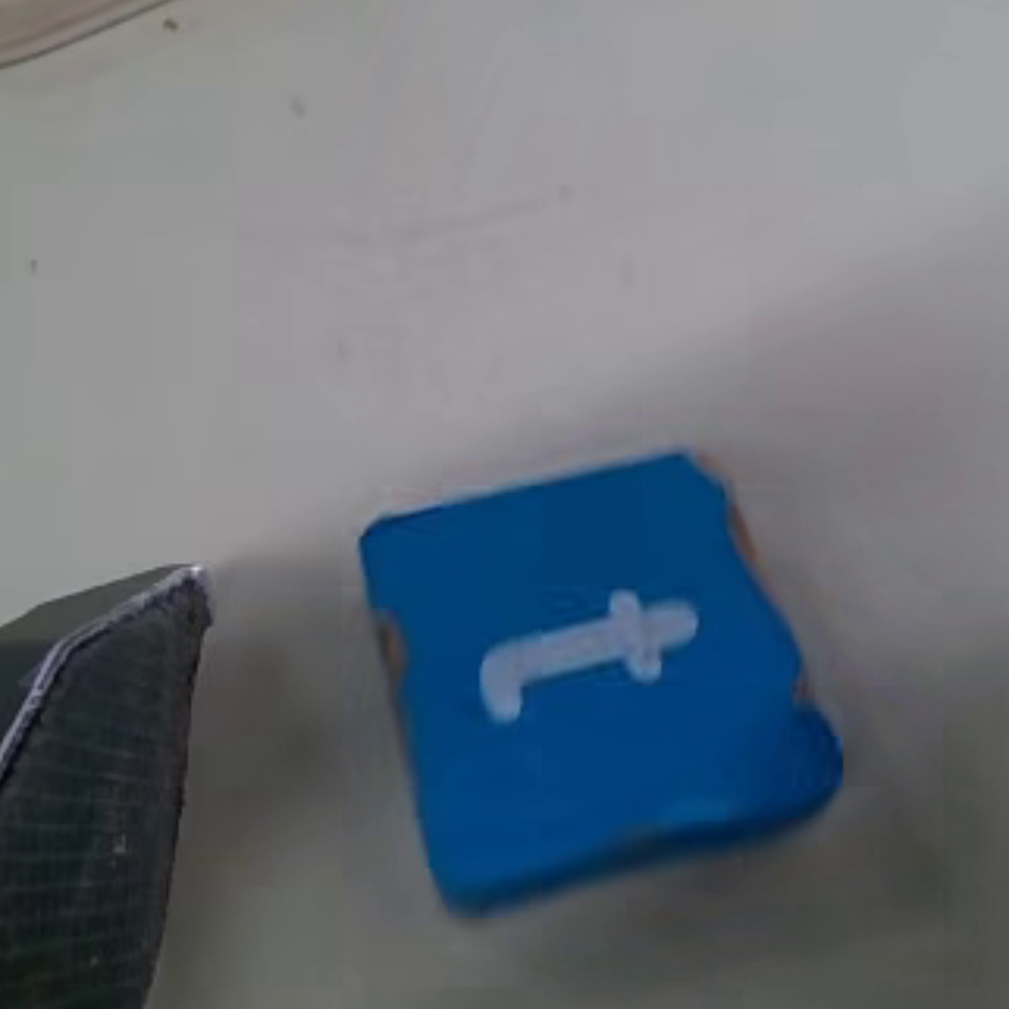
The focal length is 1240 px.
Is the blue block at pixel (593, 659)'s width bigger than 47 millimetres? Yes or no?

no

Depth estimate for the blue block at pixel (593, 659), please. Tell me briefly.

Maybe 95 millimetres.

